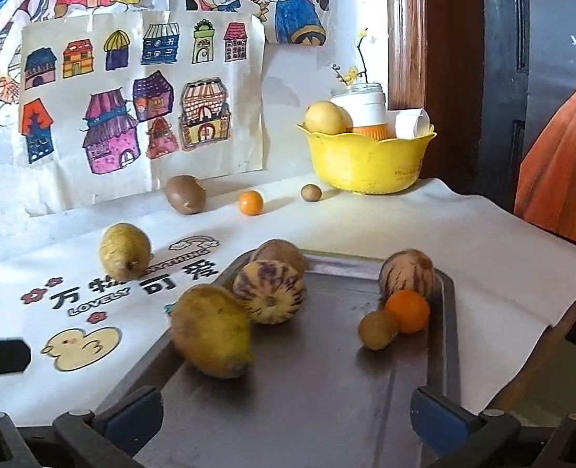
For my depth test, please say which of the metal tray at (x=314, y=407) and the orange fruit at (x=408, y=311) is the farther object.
orange fruit
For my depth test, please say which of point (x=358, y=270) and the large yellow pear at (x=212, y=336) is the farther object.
point (x=358, y=270)
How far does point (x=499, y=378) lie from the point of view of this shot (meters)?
0.233
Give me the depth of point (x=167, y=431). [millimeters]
202
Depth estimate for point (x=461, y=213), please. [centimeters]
52.1
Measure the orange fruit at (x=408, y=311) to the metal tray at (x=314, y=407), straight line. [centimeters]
10.3
